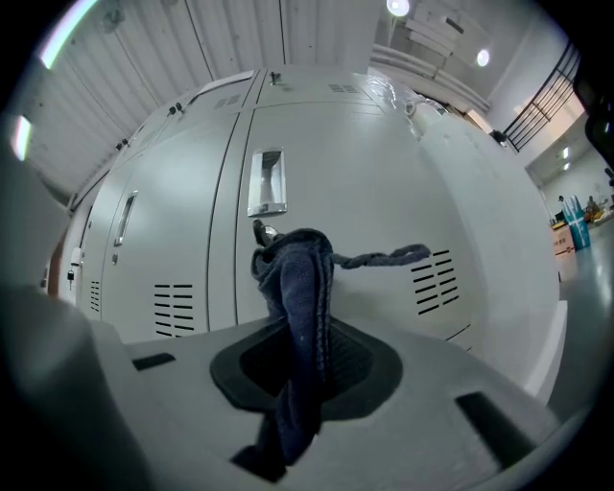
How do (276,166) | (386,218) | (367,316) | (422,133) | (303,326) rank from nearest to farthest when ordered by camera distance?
(303,326) < (367,316) < (386,218) < (276,166) < (422,133)

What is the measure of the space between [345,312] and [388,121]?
1.086 ft

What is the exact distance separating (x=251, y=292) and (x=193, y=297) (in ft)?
0.22

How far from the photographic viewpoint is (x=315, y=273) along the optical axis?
9.1cm

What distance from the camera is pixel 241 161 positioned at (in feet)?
0.56

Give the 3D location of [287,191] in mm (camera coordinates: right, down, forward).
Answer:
(-23, -56, 155)

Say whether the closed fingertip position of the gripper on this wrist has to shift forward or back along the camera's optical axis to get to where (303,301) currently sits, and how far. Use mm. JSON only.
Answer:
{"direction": "back", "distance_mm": 22}

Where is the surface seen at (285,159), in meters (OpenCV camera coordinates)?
(-0.029, -0.105, 0.170)

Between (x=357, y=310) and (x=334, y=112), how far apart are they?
31.2cm

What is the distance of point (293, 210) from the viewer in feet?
0.48

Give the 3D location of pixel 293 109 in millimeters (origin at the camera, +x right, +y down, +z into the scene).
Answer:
(-28, -246, 214)

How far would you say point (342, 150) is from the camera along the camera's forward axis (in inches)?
6.96

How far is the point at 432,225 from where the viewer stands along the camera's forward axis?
0.14 m

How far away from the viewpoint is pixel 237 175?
0.16 metres

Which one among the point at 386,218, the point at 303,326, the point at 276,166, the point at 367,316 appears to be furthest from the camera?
the point at 276,166

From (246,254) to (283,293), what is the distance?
0.06 metres

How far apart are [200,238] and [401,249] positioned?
21.8cm

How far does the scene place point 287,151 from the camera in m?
0.18

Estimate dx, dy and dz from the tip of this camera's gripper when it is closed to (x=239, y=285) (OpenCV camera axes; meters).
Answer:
(-0.058, -0.012, 0.018)

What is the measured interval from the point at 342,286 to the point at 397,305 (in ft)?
0.19

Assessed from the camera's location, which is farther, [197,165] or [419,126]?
[419,126]

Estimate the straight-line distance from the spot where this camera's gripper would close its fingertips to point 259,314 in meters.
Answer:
0.04

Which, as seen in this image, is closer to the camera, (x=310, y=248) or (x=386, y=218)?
(x=310, y=248)

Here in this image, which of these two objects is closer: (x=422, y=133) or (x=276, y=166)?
(x=276, y=166)

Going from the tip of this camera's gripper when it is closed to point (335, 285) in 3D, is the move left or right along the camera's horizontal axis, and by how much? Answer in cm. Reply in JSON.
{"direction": "right", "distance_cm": 3.1}

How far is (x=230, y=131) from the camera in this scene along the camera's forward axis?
197mm

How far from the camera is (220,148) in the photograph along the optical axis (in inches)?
7.24
